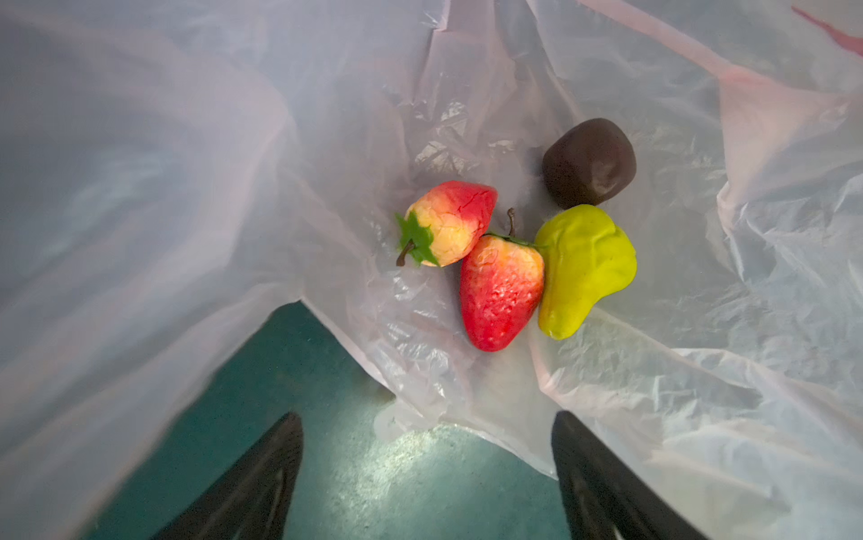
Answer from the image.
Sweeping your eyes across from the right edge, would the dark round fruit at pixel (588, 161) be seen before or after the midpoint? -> Before.
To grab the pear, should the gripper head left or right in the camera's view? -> Right.
